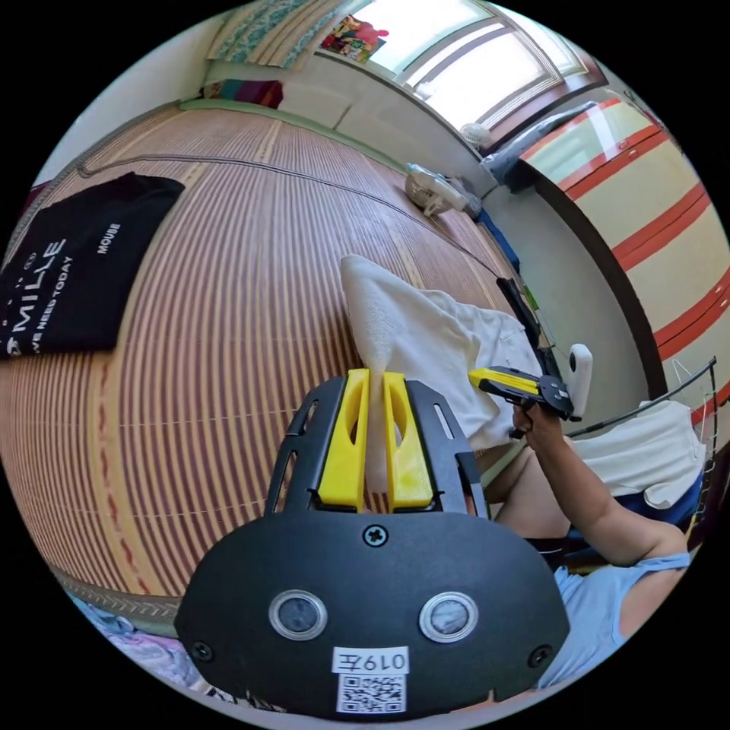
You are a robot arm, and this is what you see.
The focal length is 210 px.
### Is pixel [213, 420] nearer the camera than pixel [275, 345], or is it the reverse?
pixel [213, 420]

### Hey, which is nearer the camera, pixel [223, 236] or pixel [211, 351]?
pixel [211, 351]

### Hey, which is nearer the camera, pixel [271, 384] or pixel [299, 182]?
pixel [271, 384]

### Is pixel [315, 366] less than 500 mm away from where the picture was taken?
yes

